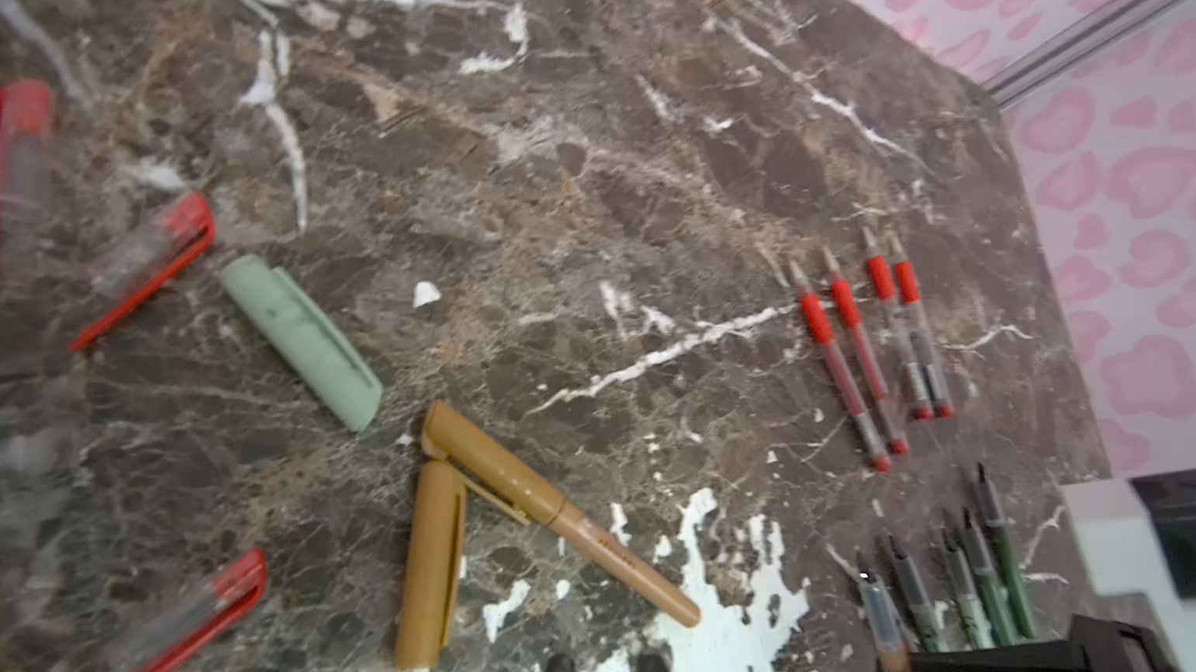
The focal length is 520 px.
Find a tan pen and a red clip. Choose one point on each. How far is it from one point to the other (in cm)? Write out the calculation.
Tan pen: at (453, 438), depth ≈ 17.8 cm
Red clip: at (172, 237), depth ≈ 15.2 cm
Difference across the image ≈ 9.3 cm
Depth difference = 17.8 - 15.2 = 2.6 cm
Distance = √(difference across the image² + depth difference²) = √(9.3² + 2.6²) = 9.7 cm
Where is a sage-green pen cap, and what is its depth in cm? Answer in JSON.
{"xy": [266, 292], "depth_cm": 15.7}
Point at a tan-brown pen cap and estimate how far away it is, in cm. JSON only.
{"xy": [432, 565], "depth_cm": 16.6}
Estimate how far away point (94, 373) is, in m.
0.141
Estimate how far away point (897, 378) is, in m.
0.373
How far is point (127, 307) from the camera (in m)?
0.143
